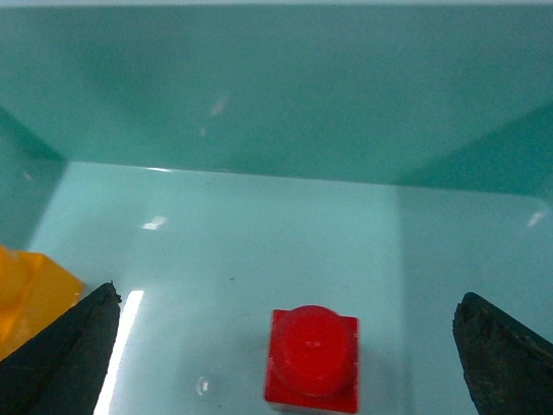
<question>What's the left-right, up-down, front-back correction to get the jaws on the small glossy red plastic block?</question>
<answer>Right: 0.009 metres, down: 0.030 metres, forward: 0.003 metres.</answer>
